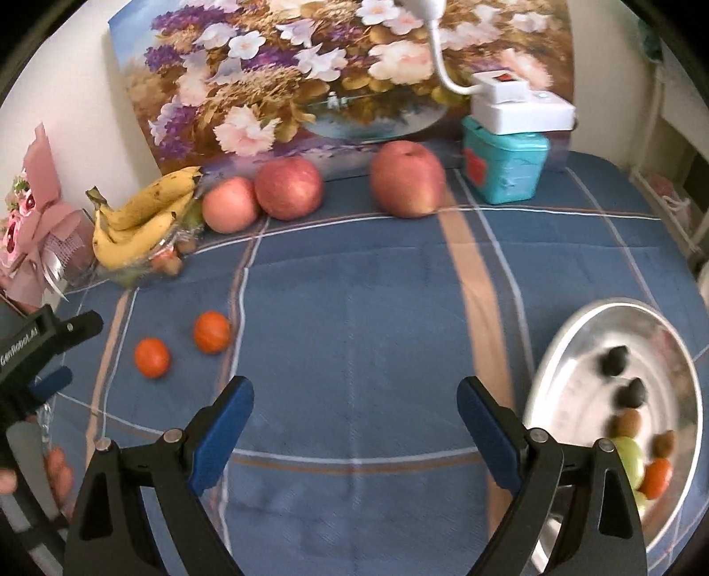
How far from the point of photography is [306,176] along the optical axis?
0.837 feet

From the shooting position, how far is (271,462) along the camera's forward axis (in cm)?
16.3

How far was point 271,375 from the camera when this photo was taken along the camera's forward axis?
0.199 m

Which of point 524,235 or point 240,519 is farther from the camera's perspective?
point 524,235

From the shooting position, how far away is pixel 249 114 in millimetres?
247

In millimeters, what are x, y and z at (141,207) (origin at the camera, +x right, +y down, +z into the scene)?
(-260, -120, 243)

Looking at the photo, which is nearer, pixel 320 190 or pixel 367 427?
pixel 367 427

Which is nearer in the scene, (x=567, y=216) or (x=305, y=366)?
(x=305, y=366)

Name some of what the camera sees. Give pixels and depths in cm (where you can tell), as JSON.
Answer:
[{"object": "teal box", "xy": [503, 166], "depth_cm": 21.2}, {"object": "steel bowl", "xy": [554, 354], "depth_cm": 13.7}, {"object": "flower painting", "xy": [337, 66]}]

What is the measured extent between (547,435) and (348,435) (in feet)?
0.432

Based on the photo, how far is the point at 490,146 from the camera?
20.3 cm

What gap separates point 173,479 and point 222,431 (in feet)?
0.092

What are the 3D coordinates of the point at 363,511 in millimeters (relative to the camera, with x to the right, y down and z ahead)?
(6, 134, 138)

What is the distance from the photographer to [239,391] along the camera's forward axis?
92 millimetres

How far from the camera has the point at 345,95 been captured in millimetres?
236

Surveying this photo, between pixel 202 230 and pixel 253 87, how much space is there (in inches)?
7.40

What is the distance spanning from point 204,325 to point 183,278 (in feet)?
0.384

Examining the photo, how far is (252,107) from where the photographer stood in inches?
9.43
